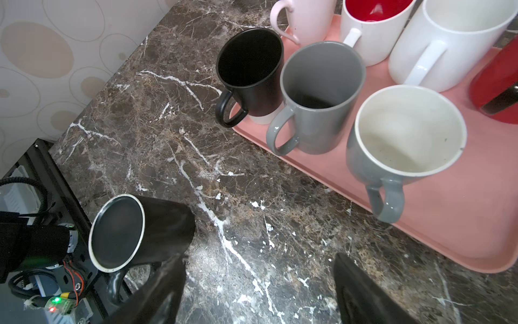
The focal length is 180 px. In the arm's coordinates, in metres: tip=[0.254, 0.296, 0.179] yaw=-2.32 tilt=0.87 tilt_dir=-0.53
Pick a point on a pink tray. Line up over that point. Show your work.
Pink tray: pixel (461, 207)
Spot straight below the gripper: (288, 246)
Offset right in the picture ≈ 0.202 m
Offset up in the picture ≈ 0.039 m
Picture right, in the arm's axes = (cos(yaw), sin(yaw)) = (cos(-2.32), sin(-2.32)) = (-0.681, -0.732)
Picture up, in the arm's axes = (-sin(yaw), cos(yaw)) = (0.732, -0.681)
Move = offset right · picture right + offset up · picture up = 0.202 · (-0.681, -0.732) + 0.039 · (0.732, -0.681) = (-0.109, -0.174) m
New position = tip + move = (0.254, 0.296) + (-0.109, -0.174) = (0.145, 0.122) m
Length of the move = √((-0.109)² + (-0.174)²) = 0.205 m
Lined up already (within 0.02 m)? 0.205 ≥ 0.02, so no
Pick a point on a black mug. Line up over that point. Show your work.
Black mug: pixel (251, 57)
Spot straight below the gripper: (288, 246)
Offset right in the picture ≈ -0.031 m
Offset up in the picture ≈ 0.242 m
Picture right, in the arm's axes = (cos(yaw), sin(yaw)) = (cos(-2.32), sin(-2.32)) = (-0.681, -0.732)
Picture up, in the arm's axes = (-sin(yaw), cos(yaw)) = (0.732, -0.681)
Move = offset right · picture right + offset up · picture up = -0.031 · (-0.681, -0.732) + 0.242 · (0.732, -0.681) = (0.198, -0.142) m
New position = tip + move = (0.254, 0.296) + (0.198, -0.142) = (0.452, 0.154) m
Length of the move = √(0.198² + (-0.142)²) = 0.244 m
Lined up already (within 0.02 m)? 0.244 ≥ 0.02, so no
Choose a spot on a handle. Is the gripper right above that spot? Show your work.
Handle: pixel (436, 49)
Spot straight below the gripper: (288, 246)
Offset right in the picture ≈ 0.179 m
Offset up in the picture ≈ 0.187 m
Picture right, in the arm's axes = (cos(yaw), sin(yaw)) = (cos(-2.32), sin(-2.32)) = (-0.681, -0.732)
Picture up, in the arm's axes = (-sin(yaw), cos(yaw)) = (0.732, -0.681)
Move = offset right · picture right + offset up · picture up = 0.179 · (-0.681, -0.732) + 0.187 · (0.732, -0.681) = (0.015, -0.258) m
New position = tip + move = (0.254, 0.296) + (0.015, -0.258) = (0.269, 0.038) m
Length of the move = √(0.015² + (-0.258)²) = 0.258 m
Lined up (within 0.02 m)? 0.258 ≥ 0.02, so no
